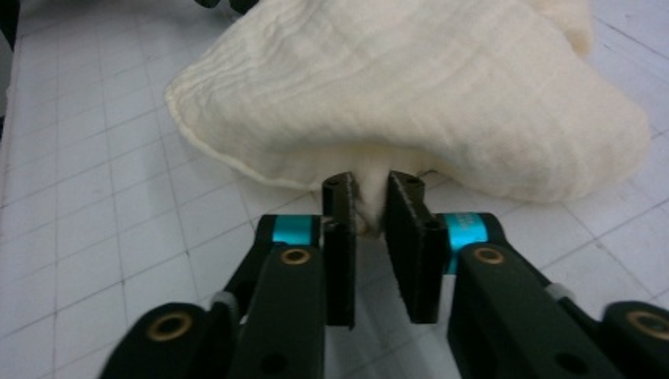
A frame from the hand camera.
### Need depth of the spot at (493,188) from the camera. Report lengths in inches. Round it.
It's about 4in away.

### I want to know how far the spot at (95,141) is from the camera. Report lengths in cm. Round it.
I'd estimate 16cm.

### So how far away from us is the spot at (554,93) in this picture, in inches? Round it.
Somewhere near 3in.

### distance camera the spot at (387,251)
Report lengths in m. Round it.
Looks like 0.10m.

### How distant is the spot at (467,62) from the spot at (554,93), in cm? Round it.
About 3cm apart.

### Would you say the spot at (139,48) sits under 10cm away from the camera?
No.

